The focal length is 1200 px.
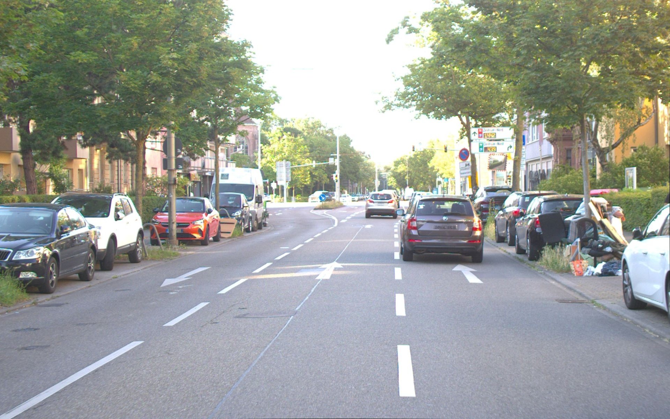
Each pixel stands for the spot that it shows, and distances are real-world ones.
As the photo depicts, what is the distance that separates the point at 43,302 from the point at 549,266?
11039mm

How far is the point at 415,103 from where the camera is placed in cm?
5248

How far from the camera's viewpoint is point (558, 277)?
72.6 ft

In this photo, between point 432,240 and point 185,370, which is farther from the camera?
point 432,240

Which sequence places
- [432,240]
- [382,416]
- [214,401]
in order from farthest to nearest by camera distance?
[432,240], [214,401], [382,416]

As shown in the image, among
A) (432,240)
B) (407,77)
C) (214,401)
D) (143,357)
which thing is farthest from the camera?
(407,77)

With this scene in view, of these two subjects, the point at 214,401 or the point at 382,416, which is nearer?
the point at 382,416

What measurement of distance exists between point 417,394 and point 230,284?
11.8 metres

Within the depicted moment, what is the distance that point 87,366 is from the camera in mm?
10879

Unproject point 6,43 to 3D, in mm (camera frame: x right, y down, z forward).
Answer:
(-4779, -2349, 17529)

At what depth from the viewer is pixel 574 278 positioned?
21.8 m

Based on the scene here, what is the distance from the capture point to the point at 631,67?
80.0 ft

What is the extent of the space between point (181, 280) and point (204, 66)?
7.17 m

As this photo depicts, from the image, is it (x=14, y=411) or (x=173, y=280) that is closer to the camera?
(x=14, y=411)

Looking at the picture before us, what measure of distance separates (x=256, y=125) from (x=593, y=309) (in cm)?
2679

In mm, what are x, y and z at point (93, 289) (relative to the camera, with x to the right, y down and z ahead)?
(-4129, 1445, 20626)

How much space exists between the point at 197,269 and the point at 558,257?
744 cm

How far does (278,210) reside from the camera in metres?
59.9

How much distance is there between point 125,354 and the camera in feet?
38.4

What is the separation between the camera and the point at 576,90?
22.4 meters

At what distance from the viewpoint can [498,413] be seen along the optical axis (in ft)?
27.5

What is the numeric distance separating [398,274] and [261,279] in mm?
2579

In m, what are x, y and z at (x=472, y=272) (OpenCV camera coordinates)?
(2.67, 1.28, 22.86)
